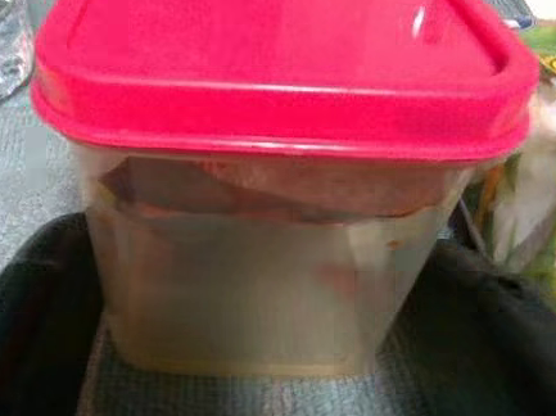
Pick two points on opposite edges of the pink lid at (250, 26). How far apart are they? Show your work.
Physical size ≈ 6.0 cm
Opposite edges: (46, 19), (516, 36)
Size in the image = √((516 - 46)² + (36 - 19)²) = 470 px
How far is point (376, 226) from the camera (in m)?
0.068
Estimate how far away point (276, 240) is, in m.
0.071
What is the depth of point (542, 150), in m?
0.105
